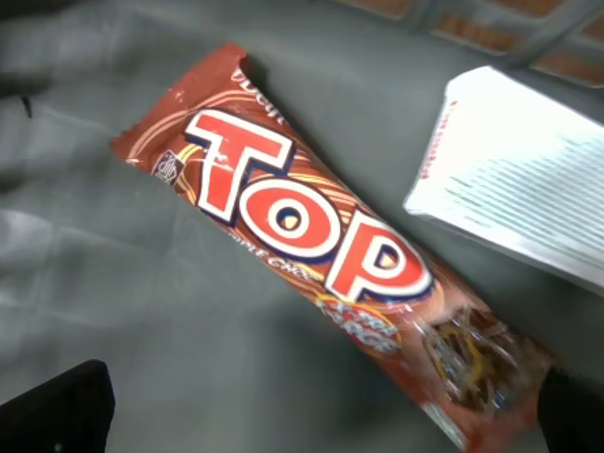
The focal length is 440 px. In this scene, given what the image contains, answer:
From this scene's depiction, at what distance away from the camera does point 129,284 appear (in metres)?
0.16

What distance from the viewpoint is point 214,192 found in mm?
140

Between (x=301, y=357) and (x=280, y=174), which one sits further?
(x=301, y=357)

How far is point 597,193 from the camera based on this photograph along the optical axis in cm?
14.3

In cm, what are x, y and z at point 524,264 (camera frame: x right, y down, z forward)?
(8.6, 1.5, 16.5)

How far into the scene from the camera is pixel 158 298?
16.4 centimetres

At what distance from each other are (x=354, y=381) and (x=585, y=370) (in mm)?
92

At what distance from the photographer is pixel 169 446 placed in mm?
167

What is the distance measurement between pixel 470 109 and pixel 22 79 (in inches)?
5.95

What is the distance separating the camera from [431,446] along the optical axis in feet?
0.55

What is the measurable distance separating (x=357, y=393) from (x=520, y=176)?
0.321ft

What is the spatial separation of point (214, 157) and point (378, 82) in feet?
0.21

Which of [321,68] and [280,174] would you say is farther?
[321,68]

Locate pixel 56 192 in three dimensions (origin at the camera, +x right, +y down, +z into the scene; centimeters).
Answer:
(-8.7, -1.2, 16.1)

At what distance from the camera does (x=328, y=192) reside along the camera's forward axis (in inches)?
5.38

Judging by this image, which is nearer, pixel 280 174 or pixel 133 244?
pixel 280 174

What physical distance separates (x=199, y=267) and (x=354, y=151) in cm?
7.1

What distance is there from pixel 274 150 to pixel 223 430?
0.11 m

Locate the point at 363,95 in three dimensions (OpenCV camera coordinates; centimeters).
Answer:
(2.2, -4.7, 15.8)

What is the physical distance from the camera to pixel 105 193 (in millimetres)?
161

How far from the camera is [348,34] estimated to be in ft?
0.50
